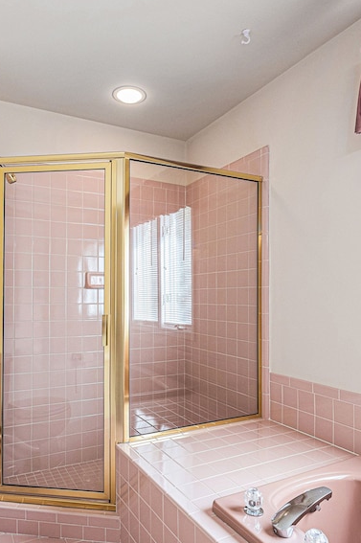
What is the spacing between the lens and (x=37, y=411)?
7.15 ft

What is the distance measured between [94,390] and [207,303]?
2.59 ft

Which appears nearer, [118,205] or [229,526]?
[229,526]

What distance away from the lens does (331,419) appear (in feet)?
6.36

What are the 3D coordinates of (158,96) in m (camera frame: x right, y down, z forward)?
(-0.14, -1.10, 2.52)

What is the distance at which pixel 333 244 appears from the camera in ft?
6.42

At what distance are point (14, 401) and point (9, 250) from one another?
2.66ft

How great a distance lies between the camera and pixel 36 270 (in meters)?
2.19

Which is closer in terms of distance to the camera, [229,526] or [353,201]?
[229,526]

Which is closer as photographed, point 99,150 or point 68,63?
point 68,63

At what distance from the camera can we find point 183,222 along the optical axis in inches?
88.7

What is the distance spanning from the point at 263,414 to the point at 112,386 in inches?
36.0

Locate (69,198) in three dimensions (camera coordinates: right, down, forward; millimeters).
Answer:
(-605, -395, 2144)

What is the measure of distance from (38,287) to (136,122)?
1.45m

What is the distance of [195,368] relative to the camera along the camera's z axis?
2.30 meters

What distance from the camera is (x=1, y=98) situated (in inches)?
97.2

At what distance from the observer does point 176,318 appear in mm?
2237

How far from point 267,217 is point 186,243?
0.52 m

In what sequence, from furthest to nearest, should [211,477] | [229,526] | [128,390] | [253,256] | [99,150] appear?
[99,150] → [253,256] → [128,390] → [211,477] → [229,526]

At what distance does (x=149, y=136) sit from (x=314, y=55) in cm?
139

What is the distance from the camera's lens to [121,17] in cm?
178

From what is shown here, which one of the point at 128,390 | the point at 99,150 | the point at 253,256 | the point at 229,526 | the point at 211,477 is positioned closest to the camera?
the point at 229,526

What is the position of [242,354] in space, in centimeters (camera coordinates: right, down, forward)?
(36, 48, 239)
